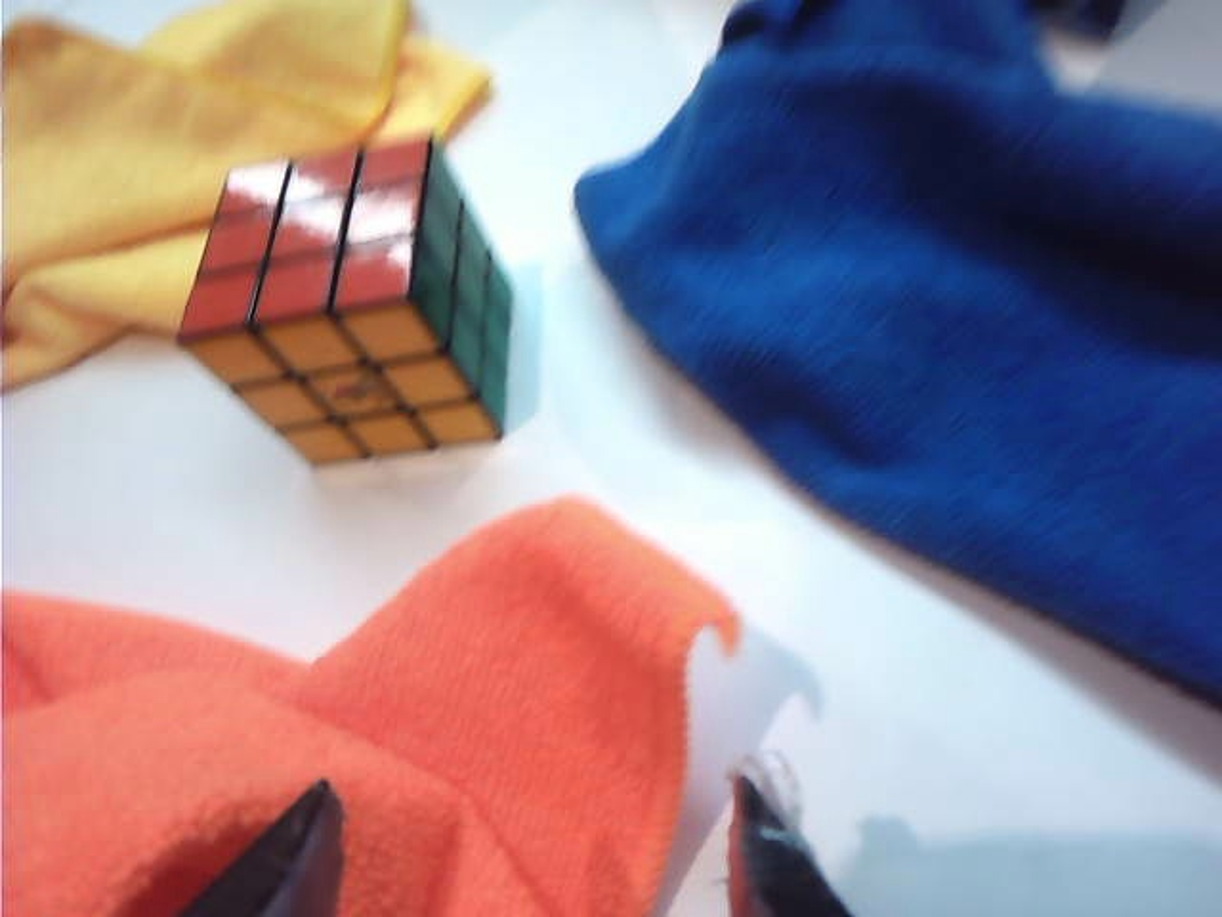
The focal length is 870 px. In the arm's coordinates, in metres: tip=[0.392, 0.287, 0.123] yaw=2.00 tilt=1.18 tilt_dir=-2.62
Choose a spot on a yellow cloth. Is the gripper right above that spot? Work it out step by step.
Yellow cloth: pixel (125, 142)
Where the gripper would land: (661, 901)
Offset right in the picture ~ -0.181 m
Offset up in the picture ~ 0.232 m
Picture right, in the arm's axes = (cos(yaw), sin(yaw)) = (cos(2.00), sin(2.00)) = (-0.416, 0.909)
Picture up, in the arm's axes = (-sin(yaw), cos(yaw)) = (-0.909, -0.416)
Move = offset right * picture right + offset up * picture up = -0.181 * (-0.416, 0.909) + 0.232 * (-0.909, -0.416) = (-0.136, -0.261) m
Target = tip + move = (0.392, 0.287) + (-0.136, -0.261) = (0.256, 0.026) m
Distance to move = sqrt((-0.136)**2 + (-0.261)**2) = 0.294 m
Lined up (within 0.02 m)? 0.294 >= 0.02, so no
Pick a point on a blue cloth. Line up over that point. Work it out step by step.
Blue cloth: pixel (936, 268)
Where the gripper would land: (661, 901)
Offset right in the picture ~ 0.068 m
Offset up in the picture ~ 0.132 m
Picture right, in the arm's axes = (cos(yaw), sin(yaw)) = (cos(2.00), sin(2.00)) = (-0.416, 0.909)
Picture up, in the arm's axes = (-sin(yaw), cos(yaw)) = (-0.909, -0.416)
Move = offset right * picture right + offset up * picture up = 0.068 * (-0.416, 0.909) + 0.132 * (-0.909, -0.416) = (-0.148, 0.007) m
Target = tip + move = (0.392, 0.287) + (-0.148, 0.007) = (0.244, 0.294) m
Distance to move = sqrt((-0.148)**2 + 0.007**2) = 0.148 m
Already lined up (within 0.02 m)? 0.148 >= 0.02, so no
